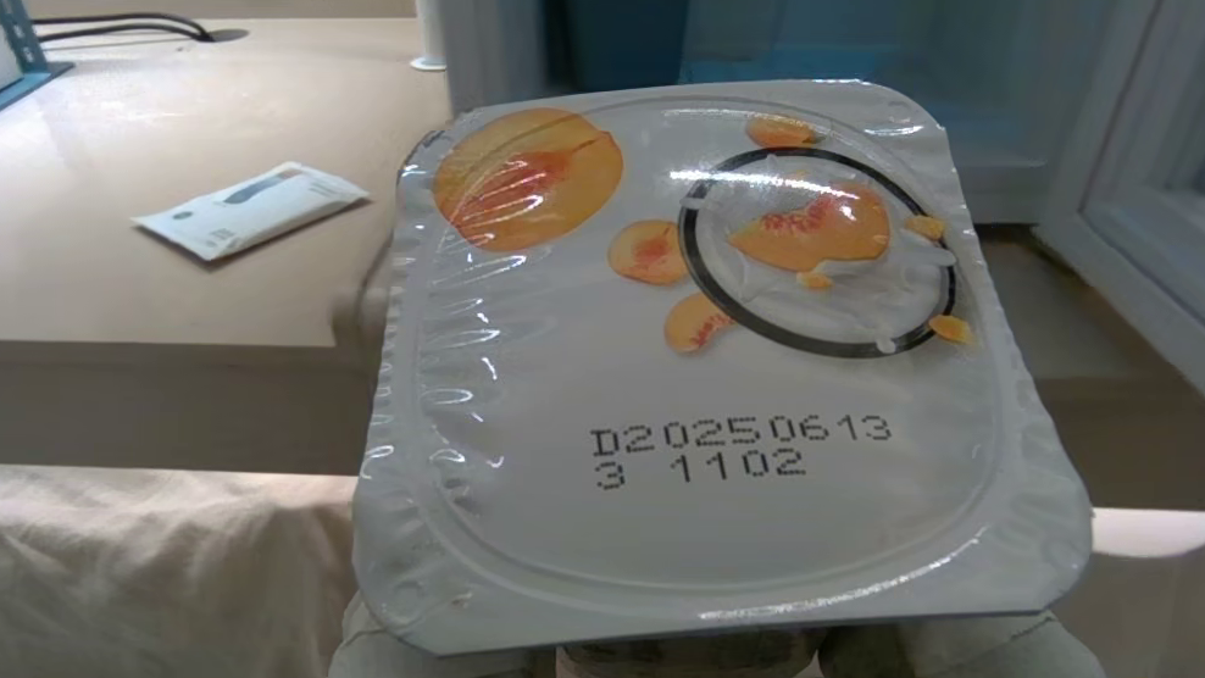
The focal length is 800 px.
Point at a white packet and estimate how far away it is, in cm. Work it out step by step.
Position in the image: (245, 214)
Endpoints: (169, 241), (341, 179)
Apparent span = sqrt((341 - 169)^2 + (241 - 179)^2) = 183 px
Real span: about 12.0 cm
Distance from the camera = focal length * real span / apparent span = 800 * 12.0 / 183 = 52.5 cm
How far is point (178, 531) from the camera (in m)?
0.707
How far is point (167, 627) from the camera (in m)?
0.717
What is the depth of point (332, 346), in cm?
40.3
